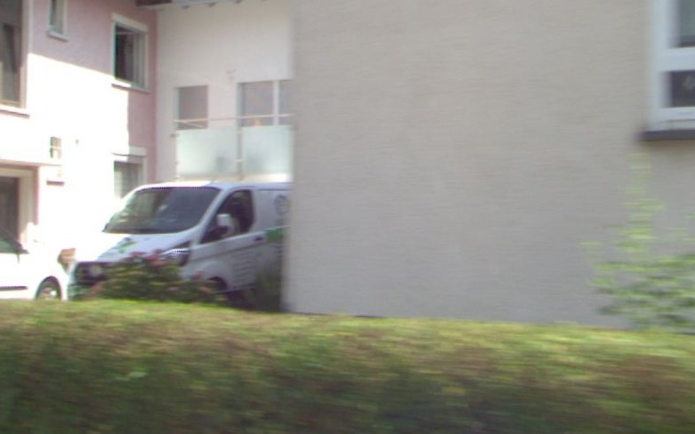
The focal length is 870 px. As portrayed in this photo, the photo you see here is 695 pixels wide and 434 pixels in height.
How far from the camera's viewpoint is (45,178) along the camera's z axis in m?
16.2

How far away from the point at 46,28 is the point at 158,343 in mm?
13258

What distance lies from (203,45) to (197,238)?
8.91 m

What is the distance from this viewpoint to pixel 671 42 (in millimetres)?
5000

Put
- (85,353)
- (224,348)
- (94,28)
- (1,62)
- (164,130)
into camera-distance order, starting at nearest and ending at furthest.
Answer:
(224,348), (85,353), (1,62), (94,28), (164,130)

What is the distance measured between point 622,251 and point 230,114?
14.6 metres

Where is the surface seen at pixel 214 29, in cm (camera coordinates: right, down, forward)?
(-291, -392, 1904)

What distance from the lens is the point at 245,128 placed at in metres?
16.0

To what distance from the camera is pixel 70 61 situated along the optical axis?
16.8 meters

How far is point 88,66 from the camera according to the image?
17.3 metres

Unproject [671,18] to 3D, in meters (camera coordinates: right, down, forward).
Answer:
(1.86, -1.10, 5.00)

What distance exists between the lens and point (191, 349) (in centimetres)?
413

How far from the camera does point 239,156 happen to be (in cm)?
1583

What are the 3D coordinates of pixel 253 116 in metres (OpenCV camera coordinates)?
(-2.04, -2.06, 18.74)

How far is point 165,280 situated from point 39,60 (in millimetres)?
9378

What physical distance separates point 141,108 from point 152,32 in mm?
1725

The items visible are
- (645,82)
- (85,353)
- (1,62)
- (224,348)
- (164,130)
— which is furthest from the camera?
(164,130)

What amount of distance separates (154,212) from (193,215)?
0.61 meters

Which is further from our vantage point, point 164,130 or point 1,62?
point 164,130

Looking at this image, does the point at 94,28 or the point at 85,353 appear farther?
the point at 94,28

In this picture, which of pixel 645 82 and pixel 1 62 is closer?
pixel 645 82

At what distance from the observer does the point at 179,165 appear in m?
16.6

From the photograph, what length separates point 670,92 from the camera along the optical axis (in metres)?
5.01
